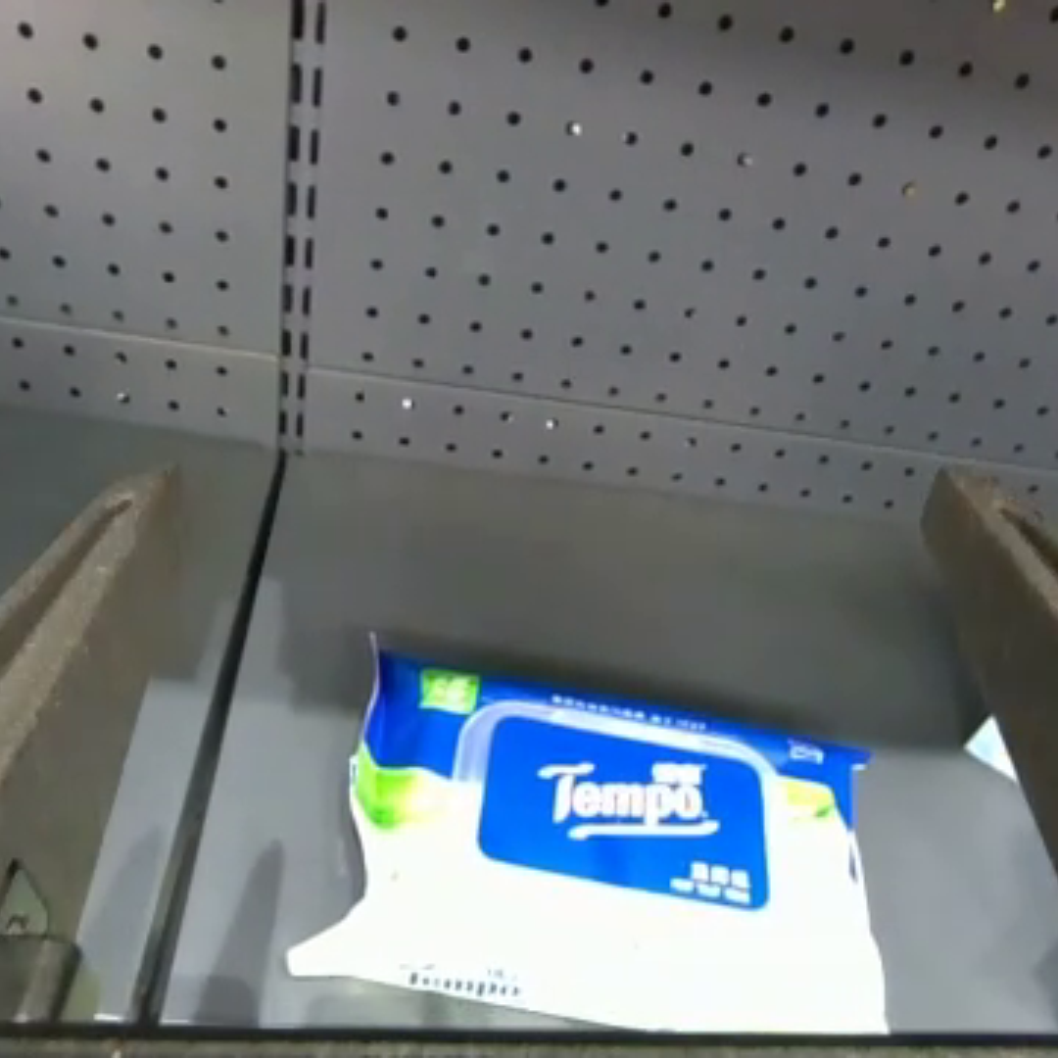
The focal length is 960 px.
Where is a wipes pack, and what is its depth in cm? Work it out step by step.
Location: (609, 836)
Endpoints: (353, 815), (861, 896)
Apparent size = √((861 − 353)² + (896 − 815)²) = 514 px
Physical size ≈ 17.6 cm
Distance from the camera = focal length × physical size ÷ apparent size = 960 × 17.6 ÷ 514 = 32.9 cm
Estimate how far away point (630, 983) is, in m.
0.29
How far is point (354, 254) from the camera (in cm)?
44.1
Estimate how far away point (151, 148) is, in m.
0.41
